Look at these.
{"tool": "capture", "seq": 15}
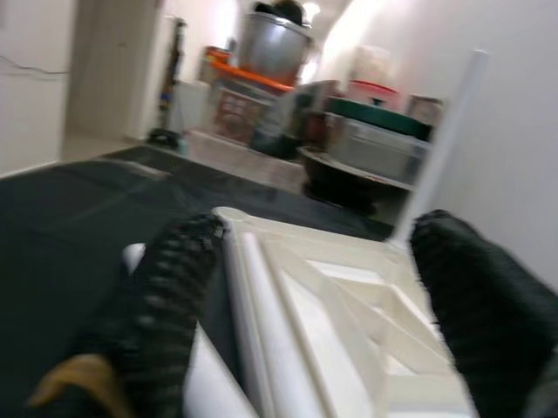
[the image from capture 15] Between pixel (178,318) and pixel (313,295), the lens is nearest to pixel (178,318).
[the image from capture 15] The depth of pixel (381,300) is 470 millimetres.
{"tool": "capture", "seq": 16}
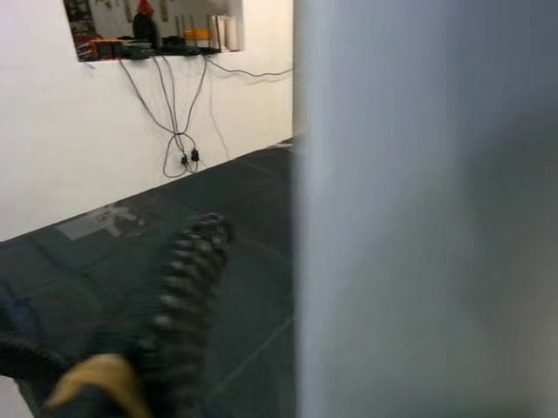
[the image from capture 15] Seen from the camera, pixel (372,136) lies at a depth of 1007 millimetres.
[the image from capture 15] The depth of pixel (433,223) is 92 millimetres.
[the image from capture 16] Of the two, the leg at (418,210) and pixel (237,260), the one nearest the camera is the leg at (418,210).
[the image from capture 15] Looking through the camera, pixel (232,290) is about 411 millimetres away.
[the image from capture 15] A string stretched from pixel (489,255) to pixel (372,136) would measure 981 millimetres.
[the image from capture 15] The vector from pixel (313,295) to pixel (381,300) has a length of 114 millimetres.
